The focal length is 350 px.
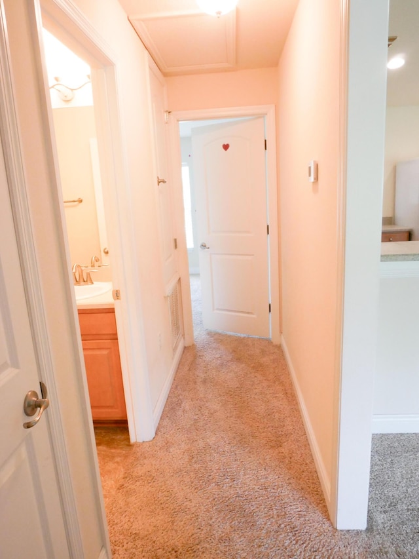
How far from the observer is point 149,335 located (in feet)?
7.10

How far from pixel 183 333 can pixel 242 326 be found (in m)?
0.62

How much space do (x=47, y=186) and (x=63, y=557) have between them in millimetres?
1101

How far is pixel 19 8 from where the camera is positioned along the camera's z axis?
3.07 feet

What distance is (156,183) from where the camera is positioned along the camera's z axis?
2480mm

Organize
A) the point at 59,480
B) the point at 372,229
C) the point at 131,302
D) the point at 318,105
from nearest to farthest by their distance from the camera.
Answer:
the point at 59,480, the point at 372,229, the point at 318,105, the point at 131,302

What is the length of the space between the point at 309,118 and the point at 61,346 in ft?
5.15

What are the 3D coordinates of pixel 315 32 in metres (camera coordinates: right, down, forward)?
(0.48, -1.11, 1.59)

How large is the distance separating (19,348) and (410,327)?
6.14 ft

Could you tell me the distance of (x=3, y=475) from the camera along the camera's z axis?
2.66 feet

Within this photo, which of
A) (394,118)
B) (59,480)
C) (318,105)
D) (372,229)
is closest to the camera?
(59,480)

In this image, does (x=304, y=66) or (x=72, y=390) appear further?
(x=304, y=66)

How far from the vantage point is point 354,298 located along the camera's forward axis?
127 centimetres

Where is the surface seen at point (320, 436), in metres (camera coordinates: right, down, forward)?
(0.55, 0.78, 1.76)

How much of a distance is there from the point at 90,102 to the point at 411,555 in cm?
279

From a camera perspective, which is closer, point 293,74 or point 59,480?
point 59,480

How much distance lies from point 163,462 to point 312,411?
2.81 ft

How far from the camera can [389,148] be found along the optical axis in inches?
174

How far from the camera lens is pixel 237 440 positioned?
206 cm

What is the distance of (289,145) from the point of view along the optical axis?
98.6 inches

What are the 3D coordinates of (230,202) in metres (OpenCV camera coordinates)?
(0.20, -0.73, 3.38)

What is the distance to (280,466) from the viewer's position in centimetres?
184

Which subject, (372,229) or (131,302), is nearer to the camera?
(372,229)
